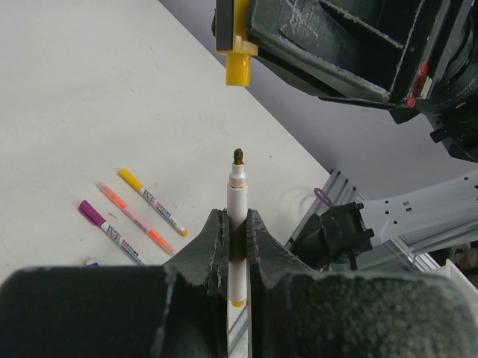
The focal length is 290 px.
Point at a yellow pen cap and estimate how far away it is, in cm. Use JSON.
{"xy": [125, 174], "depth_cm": 44.6}
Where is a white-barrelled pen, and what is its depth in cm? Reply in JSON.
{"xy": [237, 206], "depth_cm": 12.5}
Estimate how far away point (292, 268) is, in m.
0.077
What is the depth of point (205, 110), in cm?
63.4
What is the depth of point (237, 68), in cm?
10.5
